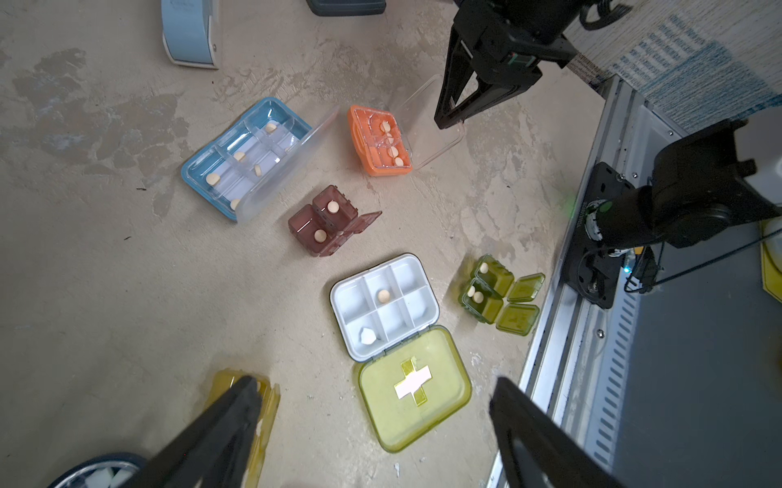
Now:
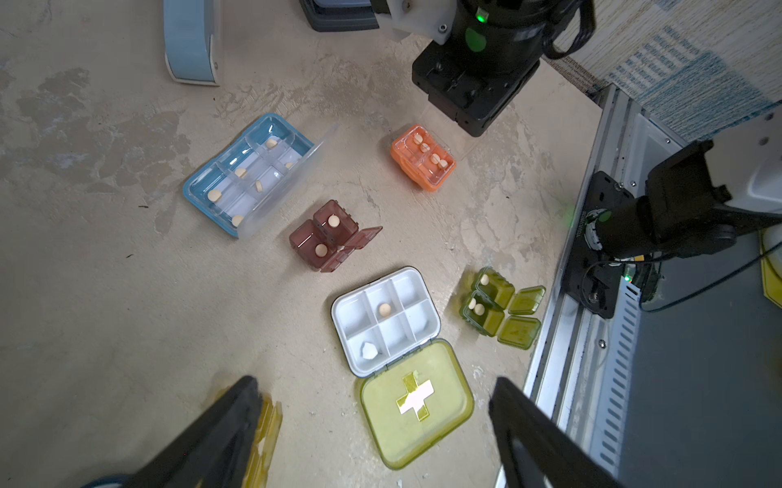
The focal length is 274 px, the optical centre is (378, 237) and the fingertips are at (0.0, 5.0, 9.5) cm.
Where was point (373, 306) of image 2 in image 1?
[372, 292]
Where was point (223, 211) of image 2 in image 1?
[222, 195]
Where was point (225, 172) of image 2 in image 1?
[223, 156]
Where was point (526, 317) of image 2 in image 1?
[525, 304]
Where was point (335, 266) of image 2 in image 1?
[334, 249]
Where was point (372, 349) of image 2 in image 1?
[370, 335]
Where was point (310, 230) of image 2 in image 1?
[310, 216]
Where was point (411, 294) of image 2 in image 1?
[410, 281]
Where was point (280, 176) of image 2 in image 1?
[279, 161]
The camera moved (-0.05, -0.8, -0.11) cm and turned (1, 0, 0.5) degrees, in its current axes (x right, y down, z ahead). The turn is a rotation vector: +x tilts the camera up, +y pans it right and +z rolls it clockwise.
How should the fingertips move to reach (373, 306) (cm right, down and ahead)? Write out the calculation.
Same point in image 1: (372, 292)
Lens distortion: small
Corrected for the turn = (372, 292) rotated by (-1, 0, -0.5) degrees = (372, 297)
Shift in y = 297 - 306 = -9 px, too small to triangulate
Estimated depth ≈ 24.5 cm
Right of the camera ≈ -0.5 cm
Down from the camera ≈ 5.9 cm
Offset = (right, down, depth) - fingertips = (-0.5, 5.9, 24.5) - (0.0, 5.0, 9.5) = (-0.5, 0.9, 15.0) cm
Between the fingers? no
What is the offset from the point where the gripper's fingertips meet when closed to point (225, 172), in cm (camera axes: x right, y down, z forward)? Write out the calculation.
Same point in image 1: (223, 156)
Lens distortion: small
Corrected for the turn = (223, 156) rotated by (-1, 0, -0.5) degrees = (223, 163)
Shift in y = 163 - 172 = -9 px, too small to triangulate
Estimated depth ≈ 24.7 cm
Right of the camera ≈ -13.8 cm
Down from the camera ≈ -5.5 cm
Offset = (right, down, depth) - fingertips = (-13.8, -5.5, 24.7) - (0.0, 5.0, 9.5) = (-13.8, -10.5, 15.2) cm
Between the fingers? no
